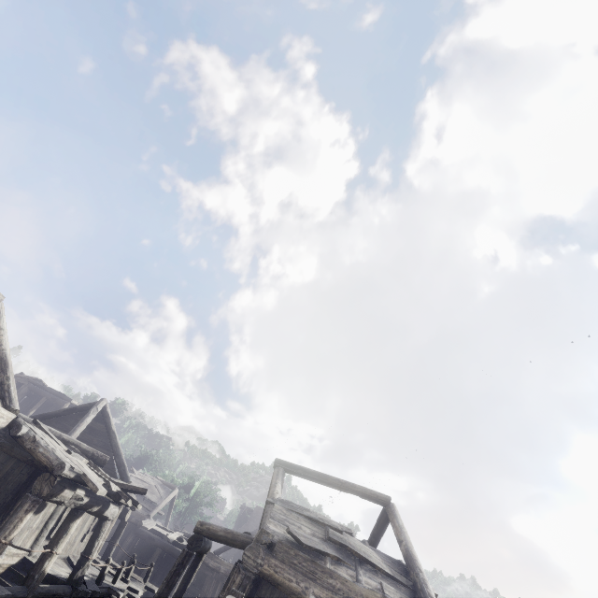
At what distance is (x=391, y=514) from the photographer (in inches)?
456

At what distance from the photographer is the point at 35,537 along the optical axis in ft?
34.7

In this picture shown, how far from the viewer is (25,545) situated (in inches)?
404

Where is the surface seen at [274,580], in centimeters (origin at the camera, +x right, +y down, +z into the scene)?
(-60, 686, 729)

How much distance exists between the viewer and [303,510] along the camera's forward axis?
32.4 ft

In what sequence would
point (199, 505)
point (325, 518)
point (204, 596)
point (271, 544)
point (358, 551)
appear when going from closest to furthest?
1. point (271, 544)
2. point (358, 551)
3. point (325, 518)
4. point (204, 596)
5. point (199, 505)

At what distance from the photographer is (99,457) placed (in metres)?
12.1

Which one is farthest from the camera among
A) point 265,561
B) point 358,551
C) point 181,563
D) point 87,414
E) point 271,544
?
point 87,414

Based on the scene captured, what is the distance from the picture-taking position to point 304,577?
741cm

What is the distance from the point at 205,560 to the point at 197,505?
1715 centimetres

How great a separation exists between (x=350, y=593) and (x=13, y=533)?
27.2 feet

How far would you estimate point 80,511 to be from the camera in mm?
9312

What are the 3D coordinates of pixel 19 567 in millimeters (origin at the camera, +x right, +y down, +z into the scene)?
(-9359, 8984, 10000)

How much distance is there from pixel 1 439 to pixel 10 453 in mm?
742

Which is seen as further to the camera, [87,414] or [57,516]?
[87,414]

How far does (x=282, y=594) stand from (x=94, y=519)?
1126 cm

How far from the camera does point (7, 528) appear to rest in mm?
7145

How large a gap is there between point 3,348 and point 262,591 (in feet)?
35.6

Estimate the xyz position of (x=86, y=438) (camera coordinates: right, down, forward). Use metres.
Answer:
(-12.01, 7.89, 16.89)

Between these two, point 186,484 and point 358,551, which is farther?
point 186,484

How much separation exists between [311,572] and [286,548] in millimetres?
787

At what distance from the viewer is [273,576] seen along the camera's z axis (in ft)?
24.0

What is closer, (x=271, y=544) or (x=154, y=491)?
(x=271, y=544)
